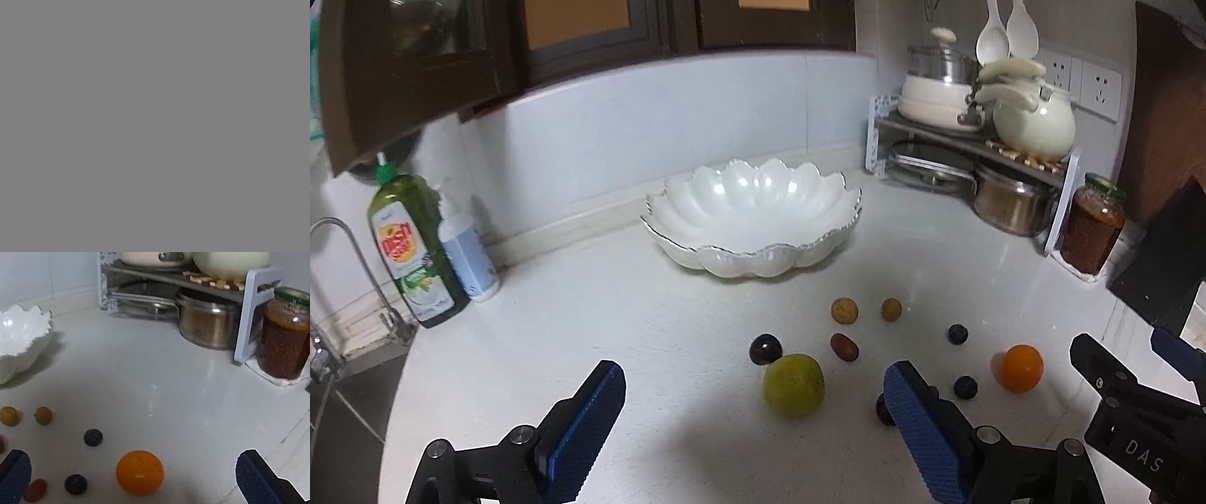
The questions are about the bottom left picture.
Range to the sauce jar at (289, 334), in cm?
36.5 cm

Estimate the camera's range to the orange at (139, 473). Use cm.
22.1 cm

Pixel (43, 365) or pixel (135, 330): which one is farther away from the camera?
Pixel (135, 330)

Identify whichever of pixel (266, 365) and pixel (122, 444) lies farther from the camera.
Pixel (266, 365)

